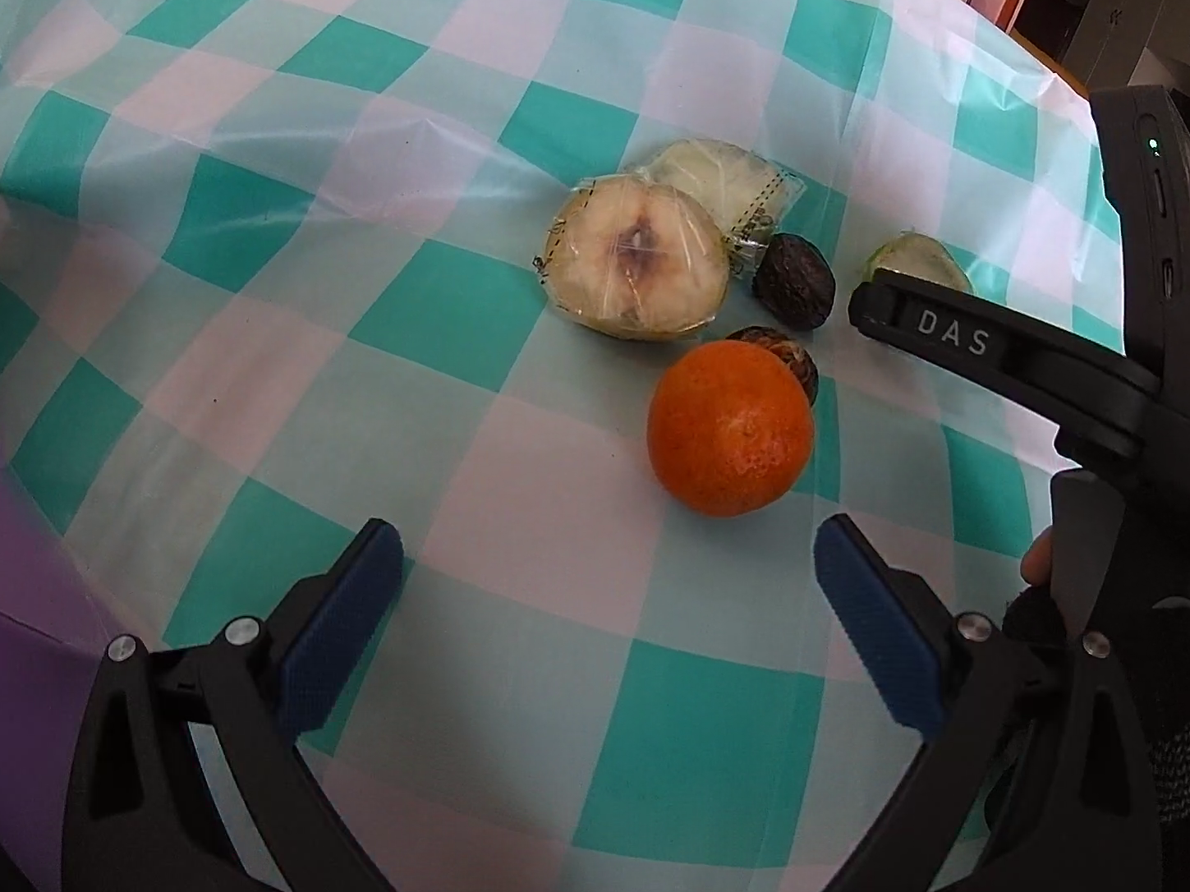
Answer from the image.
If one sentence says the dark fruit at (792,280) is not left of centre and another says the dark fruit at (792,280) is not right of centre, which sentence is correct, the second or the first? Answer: the first
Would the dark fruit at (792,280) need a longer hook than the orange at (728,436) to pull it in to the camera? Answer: yes
